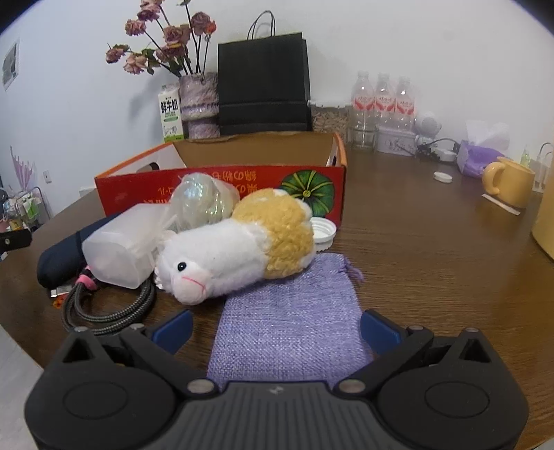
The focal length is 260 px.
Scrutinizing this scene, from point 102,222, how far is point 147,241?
0.14m

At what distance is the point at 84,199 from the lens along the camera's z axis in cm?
46.2

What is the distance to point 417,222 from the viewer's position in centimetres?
29.0

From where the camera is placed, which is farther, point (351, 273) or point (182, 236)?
point (351, 273)

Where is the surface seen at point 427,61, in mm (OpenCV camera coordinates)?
(454, -573, 525)

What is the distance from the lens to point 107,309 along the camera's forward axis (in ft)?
0.62

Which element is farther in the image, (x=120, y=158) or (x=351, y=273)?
(x=120, y=158)

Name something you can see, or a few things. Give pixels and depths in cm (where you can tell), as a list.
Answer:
- dark wooden table [416,242]: 25.3 cm
- purple pouch [291,318]: 17.2 cm
- plush toy [235,249]: 17.1 cm
- yellow mug [509,185]
- coiled cable [111,308]
- open red box [259,180]: 26.0 cm

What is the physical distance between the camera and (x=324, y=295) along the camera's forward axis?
0.19m

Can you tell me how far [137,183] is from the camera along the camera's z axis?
0.28m

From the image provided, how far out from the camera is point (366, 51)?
56.5 centimetres

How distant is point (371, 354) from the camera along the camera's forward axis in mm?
141

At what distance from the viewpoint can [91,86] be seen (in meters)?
0.77

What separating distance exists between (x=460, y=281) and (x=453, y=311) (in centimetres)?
4.5

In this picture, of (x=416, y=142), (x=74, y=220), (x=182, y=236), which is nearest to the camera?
(x=182, y=236)

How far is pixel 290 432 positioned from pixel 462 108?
927mm

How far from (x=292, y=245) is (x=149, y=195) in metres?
0.21

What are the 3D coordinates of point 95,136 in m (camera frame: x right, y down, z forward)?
(-0.877, -0.547, 0.920)
